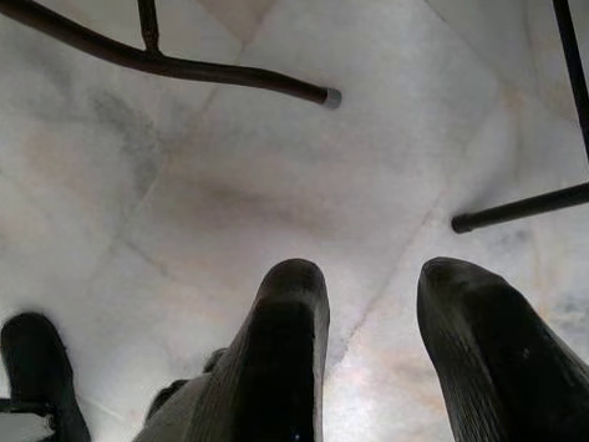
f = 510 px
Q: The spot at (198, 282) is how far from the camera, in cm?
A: 65.2
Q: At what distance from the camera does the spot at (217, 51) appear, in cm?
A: 68.7
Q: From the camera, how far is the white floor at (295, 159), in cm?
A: 67.0
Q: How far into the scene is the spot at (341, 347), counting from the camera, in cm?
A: 64.4
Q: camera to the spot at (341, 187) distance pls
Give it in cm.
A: 66.6
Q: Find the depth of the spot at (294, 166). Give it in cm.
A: 66.9
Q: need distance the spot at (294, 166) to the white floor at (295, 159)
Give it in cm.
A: 0.9
